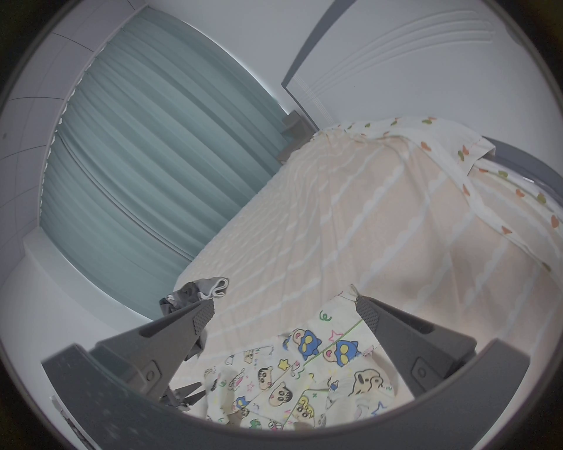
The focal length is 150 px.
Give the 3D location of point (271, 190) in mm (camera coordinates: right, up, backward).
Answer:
(-63, 208, -909)

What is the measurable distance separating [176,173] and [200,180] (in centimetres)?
23.7

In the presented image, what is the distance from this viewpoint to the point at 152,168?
106.3cm

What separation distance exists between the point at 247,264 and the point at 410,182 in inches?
21.88

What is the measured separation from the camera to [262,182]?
1.42 m

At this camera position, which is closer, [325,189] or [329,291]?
[329,291]

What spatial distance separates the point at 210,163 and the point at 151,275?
5.089 feet

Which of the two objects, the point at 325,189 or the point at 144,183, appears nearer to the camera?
the point at 325,189

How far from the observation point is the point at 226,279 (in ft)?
1.98

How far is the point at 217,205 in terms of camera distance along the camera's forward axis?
4.547ft

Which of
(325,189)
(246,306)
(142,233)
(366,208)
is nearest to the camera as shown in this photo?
(366,208)

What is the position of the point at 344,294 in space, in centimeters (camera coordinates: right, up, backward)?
(10.7, -11.6, -23.0)

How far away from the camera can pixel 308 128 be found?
107.0 cm

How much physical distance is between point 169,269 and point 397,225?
2064 millimetres

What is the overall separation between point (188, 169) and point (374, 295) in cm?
150.0

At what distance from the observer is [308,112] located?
2.886 ft

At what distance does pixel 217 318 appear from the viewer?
0.48 m

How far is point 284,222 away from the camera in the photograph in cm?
55.5

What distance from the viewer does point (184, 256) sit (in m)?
1.48

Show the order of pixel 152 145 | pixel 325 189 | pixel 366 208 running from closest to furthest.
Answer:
1. pixel 366 208
2. pixel 325 189
3. pixel 152 145

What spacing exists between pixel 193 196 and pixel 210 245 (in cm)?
51.0

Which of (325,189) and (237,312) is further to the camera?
(237,312)

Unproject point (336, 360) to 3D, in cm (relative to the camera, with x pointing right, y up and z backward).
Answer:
(8.1, -19.8, -16.8)
